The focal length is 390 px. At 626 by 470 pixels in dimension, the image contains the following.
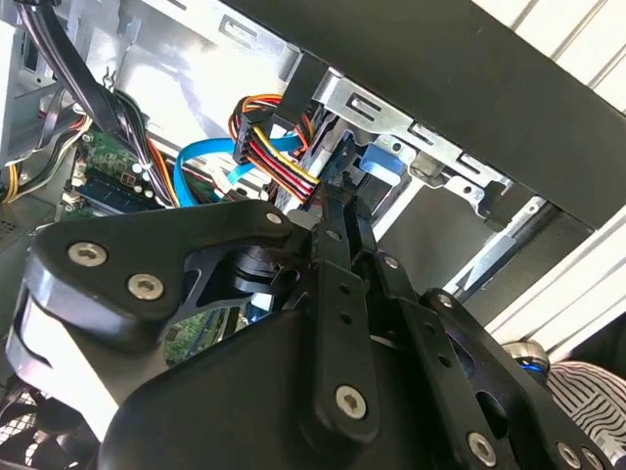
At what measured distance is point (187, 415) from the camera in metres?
0.059

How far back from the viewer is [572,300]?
0.393 metres

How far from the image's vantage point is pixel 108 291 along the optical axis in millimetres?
68

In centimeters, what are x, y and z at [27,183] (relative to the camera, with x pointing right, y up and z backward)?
(-23.3, 4.0, -31.5)

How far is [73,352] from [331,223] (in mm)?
83

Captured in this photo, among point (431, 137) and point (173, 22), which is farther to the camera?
point (173, 22)

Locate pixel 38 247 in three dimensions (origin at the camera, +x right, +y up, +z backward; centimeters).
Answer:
(-4.9, -0.3, -6.9)

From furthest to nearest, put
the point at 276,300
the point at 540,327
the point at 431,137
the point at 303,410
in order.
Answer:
1. the point at 540,327
2. the point at 431,137
3. the point at 276,300
4. the point at 303,410

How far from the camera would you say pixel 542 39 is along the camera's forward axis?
272 millimetres

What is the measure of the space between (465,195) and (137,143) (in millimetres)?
193

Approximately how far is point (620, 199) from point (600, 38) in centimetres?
20.2

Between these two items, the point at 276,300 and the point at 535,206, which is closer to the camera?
the point at 276,300

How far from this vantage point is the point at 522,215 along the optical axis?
0.155 metres

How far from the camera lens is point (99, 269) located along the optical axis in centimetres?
7.1

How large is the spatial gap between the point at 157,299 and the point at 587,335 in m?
0.489

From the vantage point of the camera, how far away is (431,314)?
103 millimetres

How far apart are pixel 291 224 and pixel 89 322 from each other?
0.063m

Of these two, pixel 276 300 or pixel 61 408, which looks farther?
pixel 61 408

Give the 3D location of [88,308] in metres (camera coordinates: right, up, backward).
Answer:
(-0.039, -0.013, -0.067)

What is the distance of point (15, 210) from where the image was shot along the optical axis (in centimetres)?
32.3

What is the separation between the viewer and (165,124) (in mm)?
314

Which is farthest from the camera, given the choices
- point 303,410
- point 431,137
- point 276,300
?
point 431,137

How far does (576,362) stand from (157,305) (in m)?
0.816
